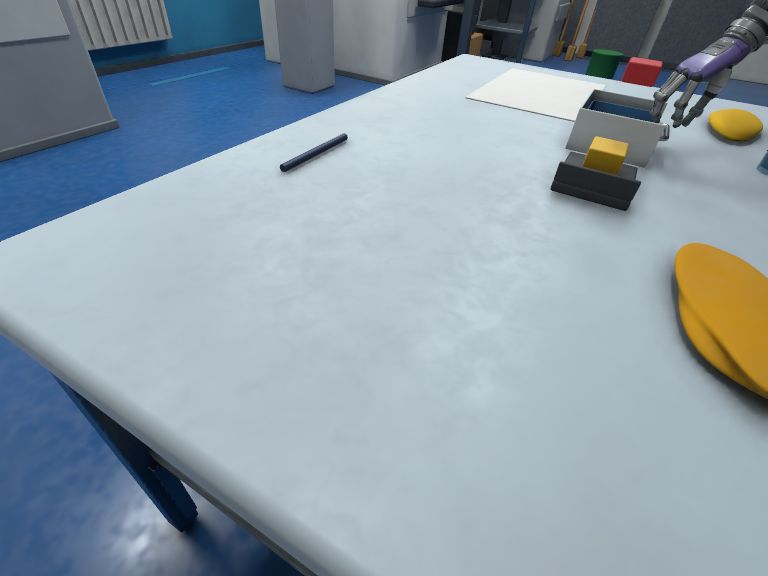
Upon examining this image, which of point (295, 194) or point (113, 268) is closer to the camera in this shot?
point (113, 268)

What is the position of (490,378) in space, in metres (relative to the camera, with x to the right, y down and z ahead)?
(0.098, 0.083, 0.366)

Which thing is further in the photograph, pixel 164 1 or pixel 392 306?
pixel 164 1

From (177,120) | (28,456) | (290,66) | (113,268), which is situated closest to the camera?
(113,268)

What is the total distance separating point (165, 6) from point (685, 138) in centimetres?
478.2

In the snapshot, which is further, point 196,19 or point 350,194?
point 196,19

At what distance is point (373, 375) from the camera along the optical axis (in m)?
0.360

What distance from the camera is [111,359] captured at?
35.6cm

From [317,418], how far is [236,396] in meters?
0.072

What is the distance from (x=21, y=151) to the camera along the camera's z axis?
2.312 m

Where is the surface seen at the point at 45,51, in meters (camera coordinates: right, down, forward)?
(-1.911, -1.335, 2.249)

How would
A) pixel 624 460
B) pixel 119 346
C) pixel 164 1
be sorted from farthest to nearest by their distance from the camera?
pixel 164 1
pixel 119 346
pixel 624 460

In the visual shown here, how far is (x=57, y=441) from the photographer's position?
42.25 inches

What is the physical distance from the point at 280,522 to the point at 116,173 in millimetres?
2562

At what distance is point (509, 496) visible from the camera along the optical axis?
28.7 cm

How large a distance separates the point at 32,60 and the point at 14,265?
8.713 ft

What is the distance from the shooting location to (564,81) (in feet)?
4.073

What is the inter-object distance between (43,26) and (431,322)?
3.004 meters

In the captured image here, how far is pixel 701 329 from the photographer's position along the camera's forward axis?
403 millimetres

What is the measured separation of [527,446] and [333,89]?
4006 mm

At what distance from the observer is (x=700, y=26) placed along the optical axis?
488.4 centimetres

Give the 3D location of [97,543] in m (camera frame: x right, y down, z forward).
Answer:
(-0.649, 0.579, 0.903)

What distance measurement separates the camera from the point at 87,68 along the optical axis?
96.49 inches
